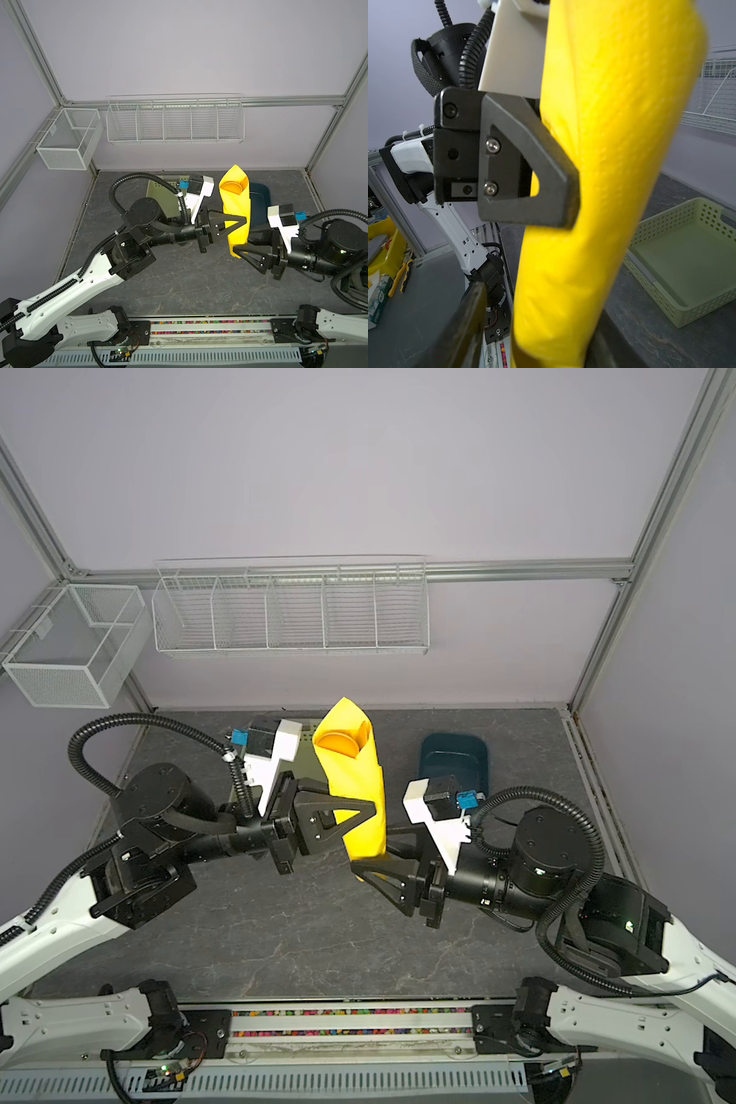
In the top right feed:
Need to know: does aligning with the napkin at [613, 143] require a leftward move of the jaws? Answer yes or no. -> No
